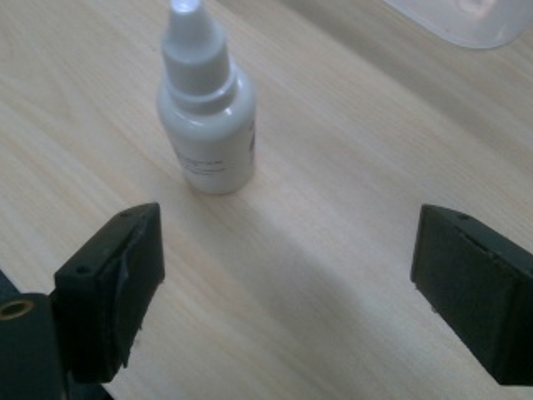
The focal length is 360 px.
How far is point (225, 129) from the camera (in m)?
0.106
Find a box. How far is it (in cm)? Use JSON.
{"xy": [475, 19], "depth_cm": 17.9}
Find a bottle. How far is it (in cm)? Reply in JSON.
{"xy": [205, 125], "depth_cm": 10.5}
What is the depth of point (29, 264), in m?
0.143
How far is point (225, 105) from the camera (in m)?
0.102
